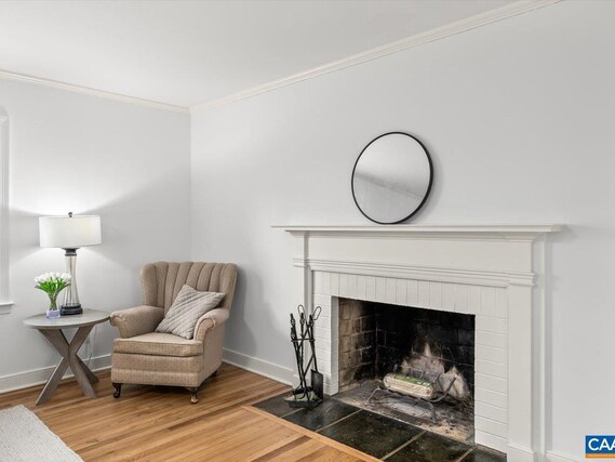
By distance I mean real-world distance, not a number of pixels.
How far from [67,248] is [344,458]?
8.48ft

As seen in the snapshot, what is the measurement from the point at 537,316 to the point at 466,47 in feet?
5.28

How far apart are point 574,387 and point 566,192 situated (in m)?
1.01

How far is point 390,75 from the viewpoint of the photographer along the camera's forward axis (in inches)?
128

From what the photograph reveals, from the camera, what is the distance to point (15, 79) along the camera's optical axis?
3679 mm

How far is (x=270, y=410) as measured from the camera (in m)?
3.30

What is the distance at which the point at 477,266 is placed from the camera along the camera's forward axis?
2.75m

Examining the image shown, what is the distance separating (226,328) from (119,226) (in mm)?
1376

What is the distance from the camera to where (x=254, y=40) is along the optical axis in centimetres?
308

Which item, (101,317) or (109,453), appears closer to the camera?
(109,453)

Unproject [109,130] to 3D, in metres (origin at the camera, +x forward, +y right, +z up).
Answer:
(4.26, -1.80, 0.91)

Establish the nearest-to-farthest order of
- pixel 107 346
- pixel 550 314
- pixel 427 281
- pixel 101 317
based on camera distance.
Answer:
pixel 550 314 < pixel 427 281 < pixel 101 317 < pixel 107 346

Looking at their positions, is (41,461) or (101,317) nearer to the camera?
(41,461)

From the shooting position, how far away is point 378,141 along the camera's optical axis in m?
3.28

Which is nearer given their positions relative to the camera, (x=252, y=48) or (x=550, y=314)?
(x=550, y=314)

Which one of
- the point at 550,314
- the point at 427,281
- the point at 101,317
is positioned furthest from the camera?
the point at 101,317

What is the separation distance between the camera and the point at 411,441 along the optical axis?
281cm

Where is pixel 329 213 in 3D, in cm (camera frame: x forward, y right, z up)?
(363, 16, 13)

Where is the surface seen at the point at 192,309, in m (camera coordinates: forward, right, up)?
(3.79, -0.92, -0.63)

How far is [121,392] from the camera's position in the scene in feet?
12.0

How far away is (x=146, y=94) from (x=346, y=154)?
203cm

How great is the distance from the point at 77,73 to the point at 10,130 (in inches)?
27.4

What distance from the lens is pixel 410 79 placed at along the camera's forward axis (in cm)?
313
